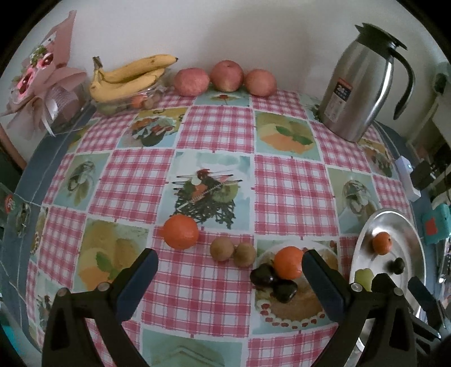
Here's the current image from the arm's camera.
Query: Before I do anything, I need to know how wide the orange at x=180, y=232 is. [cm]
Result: 3.8 cm
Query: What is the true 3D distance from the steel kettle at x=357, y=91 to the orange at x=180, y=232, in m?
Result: 0.367 m
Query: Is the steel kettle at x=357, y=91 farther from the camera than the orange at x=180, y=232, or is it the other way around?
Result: the steel kettle
